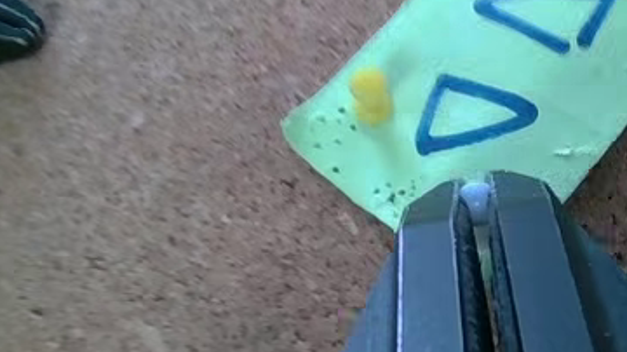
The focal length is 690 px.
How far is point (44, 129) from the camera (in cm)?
15.0
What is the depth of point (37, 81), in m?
0.156
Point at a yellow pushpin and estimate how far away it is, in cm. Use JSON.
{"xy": [371, 93], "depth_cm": 13.5}
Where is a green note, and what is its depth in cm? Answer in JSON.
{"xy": [518, 65], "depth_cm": 13.3}
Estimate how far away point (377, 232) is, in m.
0.126
